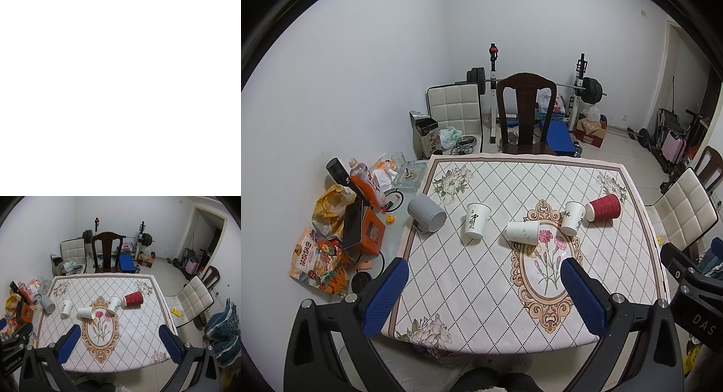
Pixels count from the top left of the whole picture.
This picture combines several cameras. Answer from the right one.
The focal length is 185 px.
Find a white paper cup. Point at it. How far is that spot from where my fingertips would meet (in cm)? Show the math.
Where the fingertips would meet: at (483, 252), depth ≈ 13.1 cm
White paper cup: at (477, 220), depth ≈ 51.0 cm
Forward = object depth - fingertip depth = 51.0 - 13.1 = 37.9 cm
Right of the fingertips ≈ -1.7 cm
Down from the fingertips ≈ 1.0 cm
Total distance = √(forward² + right² + down²) = √(37.9² + (-1.7)² + 1.0²) = 38.0 cm
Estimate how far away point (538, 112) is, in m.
1.88
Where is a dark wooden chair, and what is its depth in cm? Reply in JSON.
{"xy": [526, 114], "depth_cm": 116.7}
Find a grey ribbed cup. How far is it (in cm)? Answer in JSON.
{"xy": [426, 217], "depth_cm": 50.8}
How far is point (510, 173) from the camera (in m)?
0.69
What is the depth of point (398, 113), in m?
0.89
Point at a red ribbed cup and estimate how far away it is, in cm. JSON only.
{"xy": [603, 208], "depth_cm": 49.3}
